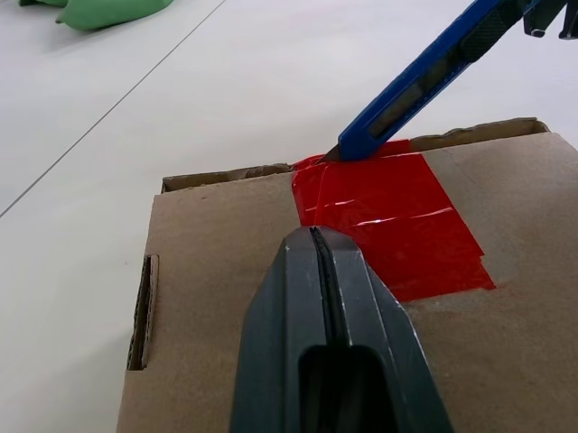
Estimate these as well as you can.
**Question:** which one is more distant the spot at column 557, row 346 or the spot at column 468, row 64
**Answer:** The spot at column 468, row 64.

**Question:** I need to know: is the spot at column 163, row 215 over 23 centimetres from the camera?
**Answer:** No.

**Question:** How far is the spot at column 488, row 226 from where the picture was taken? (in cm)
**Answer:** ~10.7 centimetres.

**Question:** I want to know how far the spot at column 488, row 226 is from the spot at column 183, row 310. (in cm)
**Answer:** ~9.2 centimetres.

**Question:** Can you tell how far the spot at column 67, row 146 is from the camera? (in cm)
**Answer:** ~26.5 centimetres.

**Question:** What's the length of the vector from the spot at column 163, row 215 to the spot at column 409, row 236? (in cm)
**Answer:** ~8.2 centimetres.

